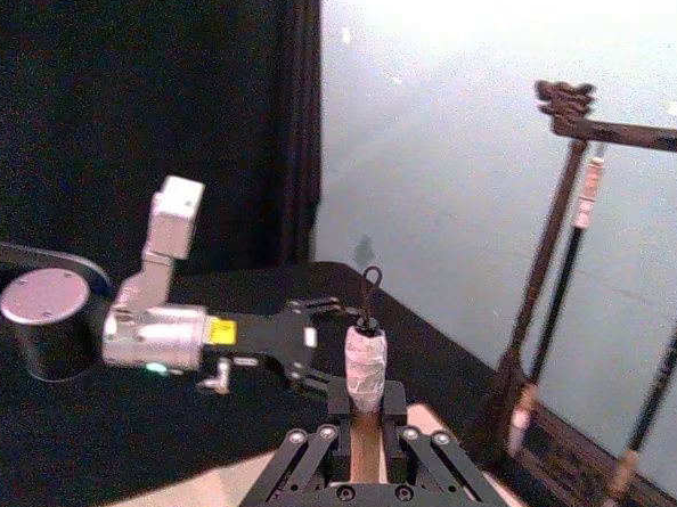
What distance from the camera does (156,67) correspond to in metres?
0.817

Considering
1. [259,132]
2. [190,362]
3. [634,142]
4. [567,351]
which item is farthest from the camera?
[259,132]

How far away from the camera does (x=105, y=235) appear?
0.866 meters

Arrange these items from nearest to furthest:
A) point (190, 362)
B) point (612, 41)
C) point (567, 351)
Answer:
point (190, 362) < point (612, 41) < point (567, 351)

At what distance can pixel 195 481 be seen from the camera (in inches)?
16.13

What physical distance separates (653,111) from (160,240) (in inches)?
17.62

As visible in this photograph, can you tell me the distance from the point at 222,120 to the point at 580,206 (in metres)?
0.751

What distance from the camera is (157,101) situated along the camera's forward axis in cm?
83.5

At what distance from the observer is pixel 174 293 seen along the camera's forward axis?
0.781m

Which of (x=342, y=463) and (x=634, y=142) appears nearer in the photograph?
(x=342, y=463)

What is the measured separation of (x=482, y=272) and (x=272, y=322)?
340 mm

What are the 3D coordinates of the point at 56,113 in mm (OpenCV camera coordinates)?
(-483, -240, 768)

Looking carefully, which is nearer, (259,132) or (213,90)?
(213,90)

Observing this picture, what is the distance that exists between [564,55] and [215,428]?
55.1 cm

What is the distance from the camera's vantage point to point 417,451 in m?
0.125

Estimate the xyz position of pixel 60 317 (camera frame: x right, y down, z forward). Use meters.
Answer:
(-0.206, 0.048, 0.334)

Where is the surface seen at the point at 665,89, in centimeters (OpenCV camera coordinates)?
(30.0, -15.1, 40.3)

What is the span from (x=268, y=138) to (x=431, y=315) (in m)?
0.512

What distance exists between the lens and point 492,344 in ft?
2.029

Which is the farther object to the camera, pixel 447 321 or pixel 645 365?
pixel 447 321

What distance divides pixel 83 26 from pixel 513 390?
0.844 m

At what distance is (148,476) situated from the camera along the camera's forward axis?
16.19 inches

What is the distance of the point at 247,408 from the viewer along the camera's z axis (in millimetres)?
510
